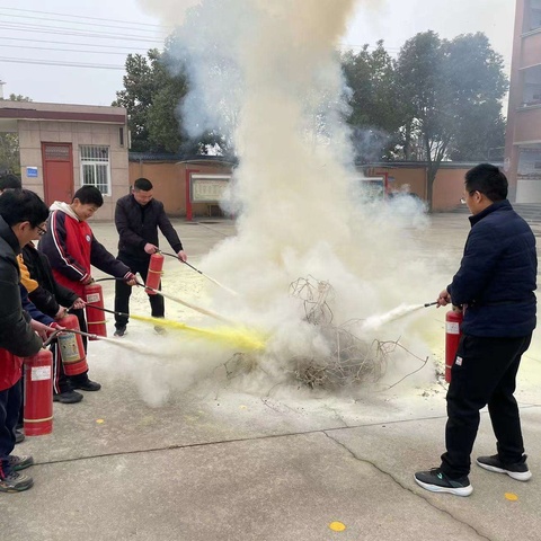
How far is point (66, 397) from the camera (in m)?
3.807
